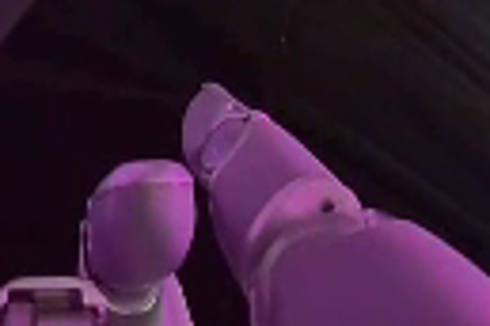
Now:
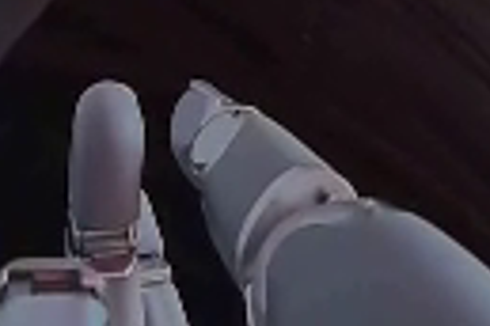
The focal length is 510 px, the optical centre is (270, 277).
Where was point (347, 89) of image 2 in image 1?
[325, 89]
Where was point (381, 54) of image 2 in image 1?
[358, 52]
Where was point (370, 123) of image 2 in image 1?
[349, 122]
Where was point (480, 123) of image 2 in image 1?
[461, 113]
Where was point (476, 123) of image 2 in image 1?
[457, 114]
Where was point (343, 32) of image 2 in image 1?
[319, 31]
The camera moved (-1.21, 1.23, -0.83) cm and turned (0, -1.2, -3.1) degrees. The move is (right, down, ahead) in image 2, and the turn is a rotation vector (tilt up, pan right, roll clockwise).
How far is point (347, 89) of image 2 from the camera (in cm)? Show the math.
Match in image 1: (325, 89)
Lens distortion: too large to triangulate
Depth ≈ 122.2 cm
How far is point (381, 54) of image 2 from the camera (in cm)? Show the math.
Match in image 1: (358, 52)
Lens distortion: too large to triangulate
Depth ≈ 138.4 cm
